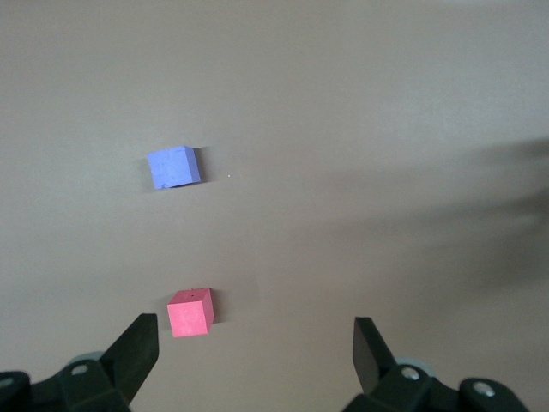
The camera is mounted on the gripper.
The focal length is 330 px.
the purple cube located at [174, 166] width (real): 0.082m.
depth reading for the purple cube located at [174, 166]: 0.523m.
